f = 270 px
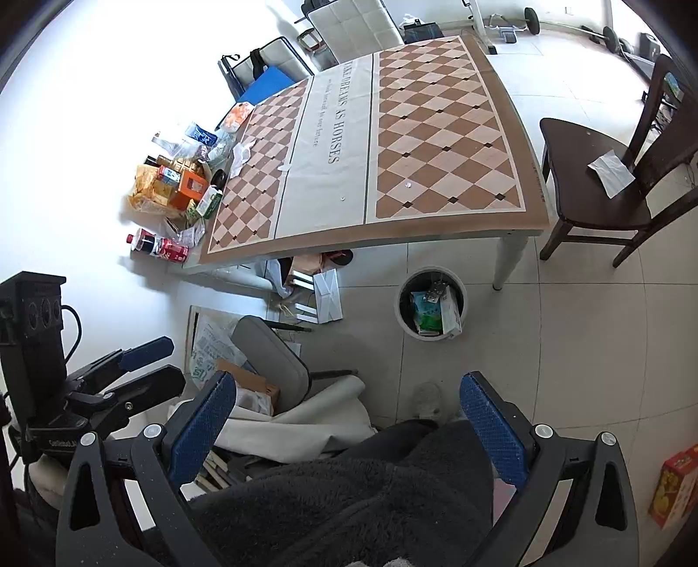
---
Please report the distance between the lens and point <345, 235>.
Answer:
I'd estimate 49.2 cm.
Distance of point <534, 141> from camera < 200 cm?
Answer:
Yes.
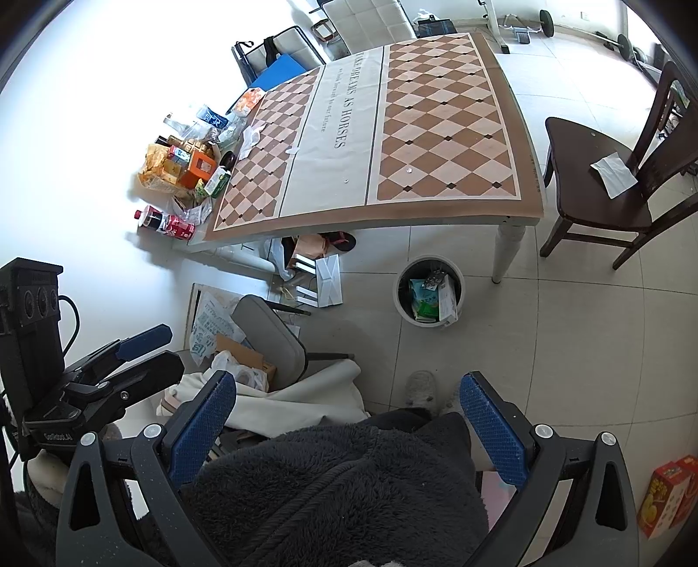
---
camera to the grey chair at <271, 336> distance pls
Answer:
I'd estimate 91.4 cm.
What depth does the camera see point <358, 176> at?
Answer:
About 51.2 cm from the camera.
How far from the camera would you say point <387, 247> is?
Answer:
About 125.4 cm.
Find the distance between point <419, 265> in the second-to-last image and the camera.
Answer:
The camera is 115.9 cm from point <419, 265> in the second-to-last image.
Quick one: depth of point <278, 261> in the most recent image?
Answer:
Looks like 130.8 cm.
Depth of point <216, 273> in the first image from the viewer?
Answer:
101.4 cm.
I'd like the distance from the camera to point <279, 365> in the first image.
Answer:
I'd estimate 86.7 cm.
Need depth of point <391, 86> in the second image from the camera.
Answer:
52.4 cm or so.
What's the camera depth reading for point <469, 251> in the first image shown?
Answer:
Somewhere near 105.7 cm.
